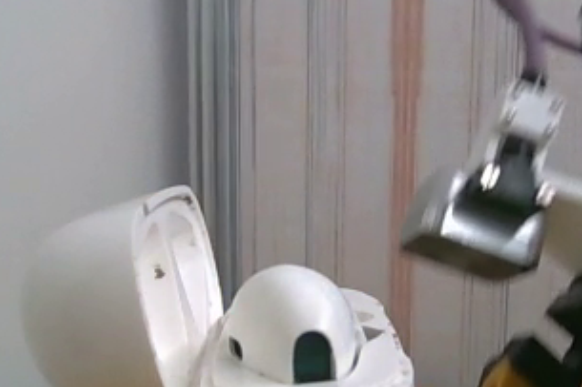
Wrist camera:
Tell me how far into the scene the earbud sits, measured from the camera. Answer in centimeters. No need to be exact. Leave out the unit.
7

